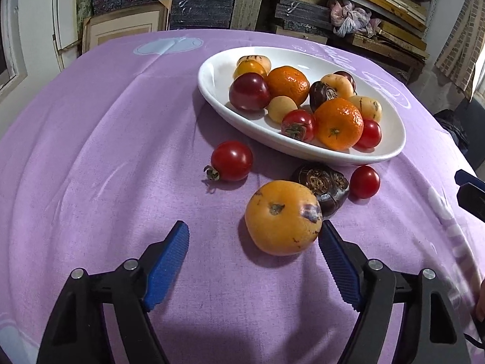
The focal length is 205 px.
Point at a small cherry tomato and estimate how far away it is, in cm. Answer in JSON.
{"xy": [364, 182], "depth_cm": 15.1}
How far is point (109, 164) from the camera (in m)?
0.15
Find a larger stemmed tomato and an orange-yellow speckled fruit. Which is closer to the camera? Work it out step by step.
Larger stemmed tomato: pixel (231, 160), depth ≈ 14.1 cm
Orange-yellow speckled fruit: pixel (283, 218), depth ≈ 10.2 cm
Comparison: 10.2 < 14.1
Closer: orange-yellow speckled fruit
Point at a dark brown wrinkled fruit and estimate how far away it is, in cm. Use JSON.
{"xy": [321, 93], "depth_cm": 19.9}
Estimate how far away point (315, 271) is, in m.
0.12
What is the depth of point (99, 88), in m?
0.23
